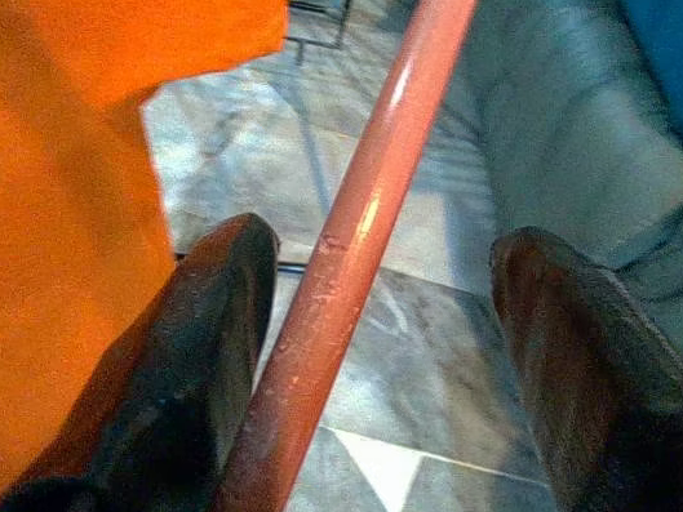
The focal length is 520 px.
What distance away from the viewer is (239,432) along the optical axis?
7.8cm

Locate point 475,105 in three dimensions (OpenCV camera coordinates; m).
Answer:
(0.296, -0.332, 1.121)

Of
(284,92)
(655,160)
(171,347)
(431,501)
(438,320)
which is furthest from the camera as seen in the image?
(284,92)

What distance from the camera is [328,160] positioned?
1032 millimetres

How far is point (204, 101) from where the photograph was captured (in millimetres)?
1044

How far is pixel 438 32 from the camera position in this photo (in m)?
0.117

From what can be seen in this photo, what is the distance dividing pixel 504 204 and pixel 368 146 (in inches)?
35.05

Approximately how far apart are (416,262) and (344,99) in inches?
16.51

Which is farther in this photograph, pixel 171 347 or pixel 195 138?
pixel 195 138

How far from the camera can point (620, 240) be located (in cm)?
60.8

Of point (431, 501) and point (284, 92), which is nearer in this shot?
point (431, 501)

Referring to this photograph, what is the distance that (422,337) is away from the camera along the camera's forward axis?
34.88 inches

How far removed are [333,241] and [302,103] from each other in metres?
1.056

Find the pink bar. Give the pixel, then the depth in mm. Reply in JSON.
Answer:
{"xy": [366, 222], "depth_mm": 98}

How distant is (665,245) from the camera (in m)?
0.579

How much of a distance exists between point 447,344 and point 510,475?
216 millimetres

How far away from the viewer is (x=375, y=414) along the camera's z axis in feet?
2.644

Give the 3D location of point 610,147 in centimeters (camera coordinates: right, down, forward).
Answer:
(33.8, -13.7, 64.2)
